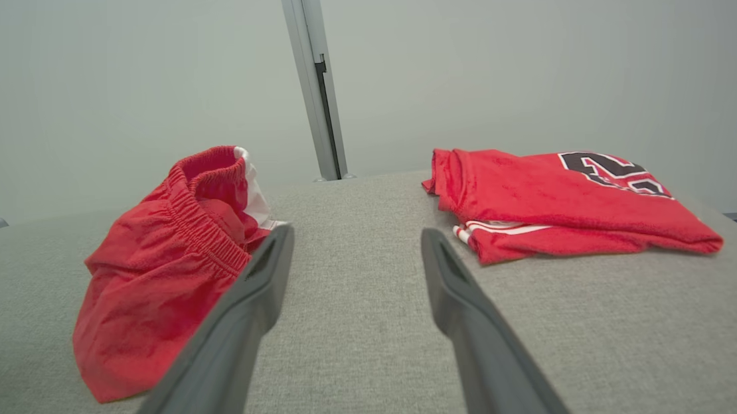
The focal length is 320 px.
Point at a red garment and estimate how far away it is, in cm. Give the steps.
Pixel: (572, 202)
Endpoints: (439, 206), (688, 210)
Size in the image = sqrt((688 - 439)^2 + (210 - 206)^2) = 249 px
Real size ≈ 20.5 cm
Depth = focal length * real size / size in the image = 320 * 20.5 / 249 = 26.3 cm
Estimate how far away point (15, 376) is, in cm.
22.4
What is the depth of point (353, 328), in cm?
22.1
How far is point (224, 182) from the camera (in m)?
0.251
